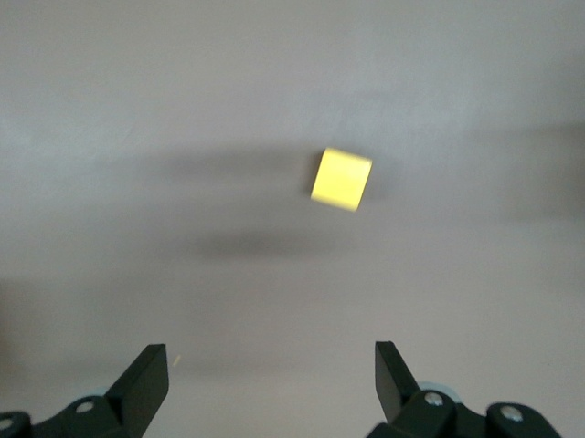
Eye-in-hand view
In camera coordinates, the surface at [26, 94] has a depth of 16.0 inches.
Straight-line distance, the surface at [314, 411] to the surface at [26, 94]: 20.7 inches.
The surface at [413, 285] has a depth from the camera of 16.5 inches.
The range from the camera to the surface at [339, 88] is 14.9 inches.
